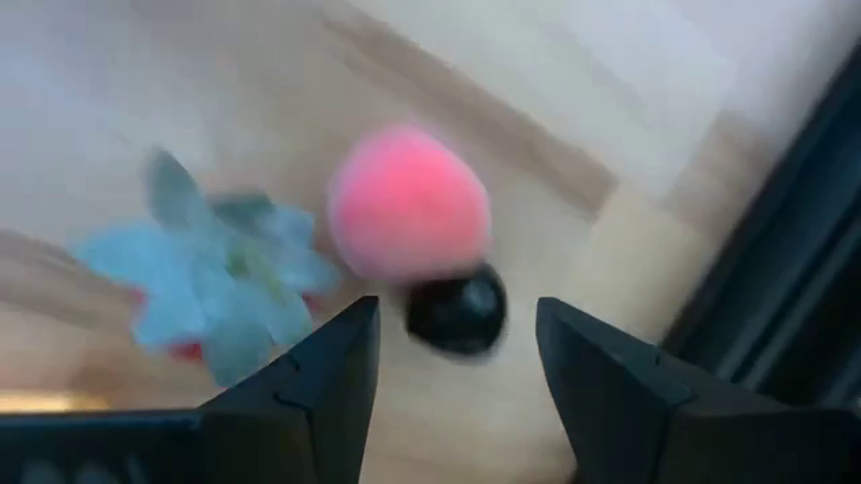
Find: distance between gripper tips and the pink fruit located at column 408, row 203.
1.4 inches.
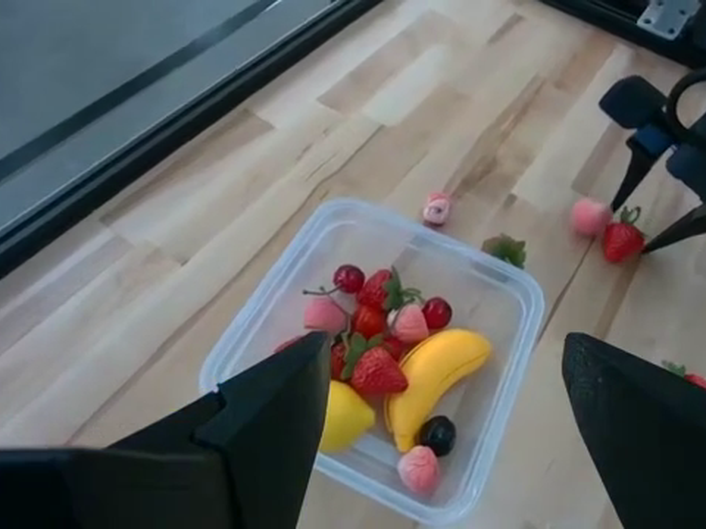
Find: distance between gripper tips and the yellow round fruit located at column 346, row 416.
9.1 inches.
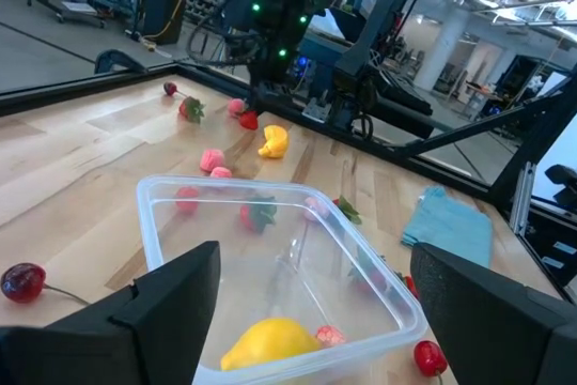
Find: distance between gripper tips and the small pink fruit located at column 329, row 335.
6.6 inches.
